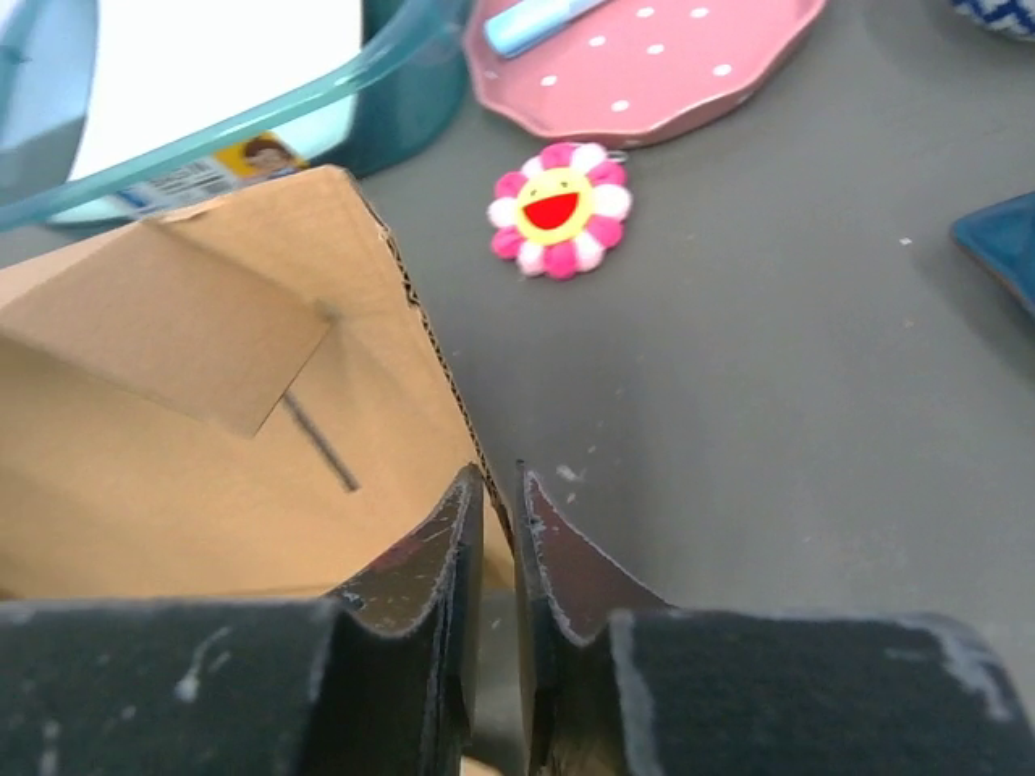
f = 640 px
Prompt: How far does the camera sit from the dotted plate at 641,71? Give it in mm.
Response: 332

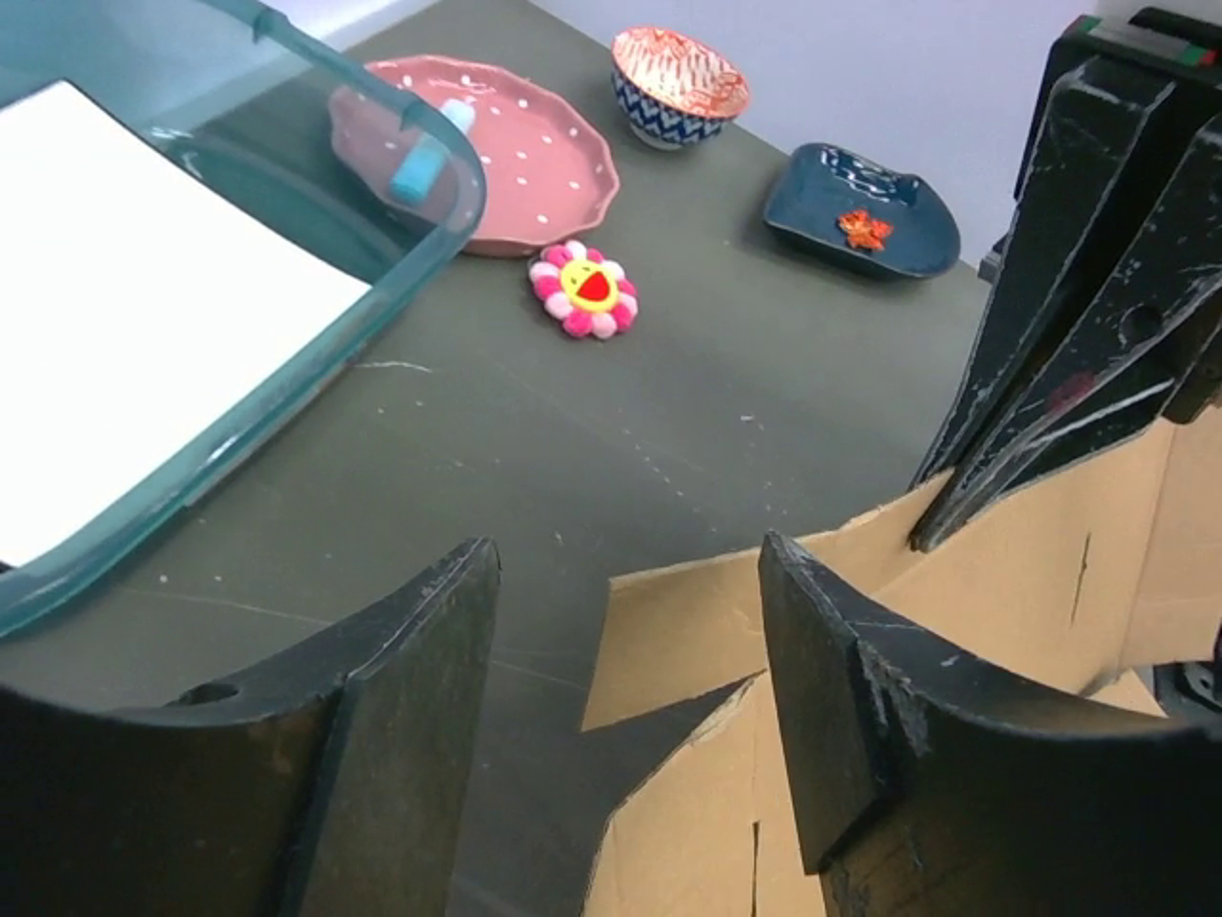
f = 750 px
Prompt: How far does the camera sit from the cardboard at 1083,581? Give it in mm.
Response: 372

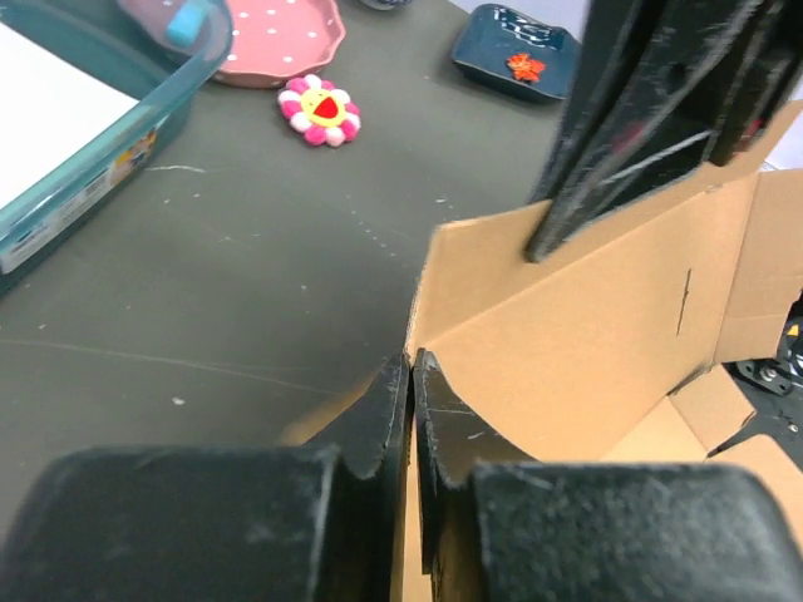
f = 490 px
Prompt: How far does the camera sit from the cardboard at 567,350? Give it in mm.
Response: 267

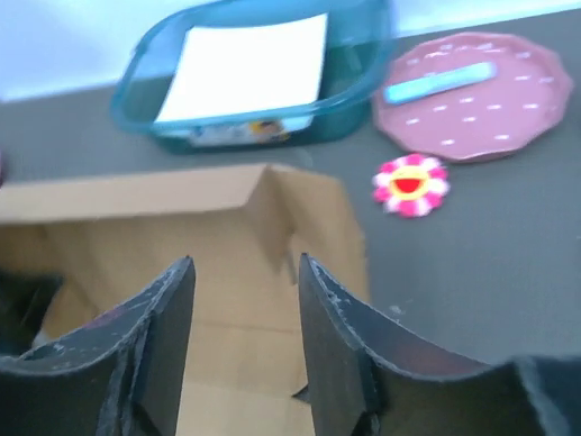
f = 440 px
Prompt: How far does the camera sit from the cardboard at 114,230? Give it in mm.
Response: 405

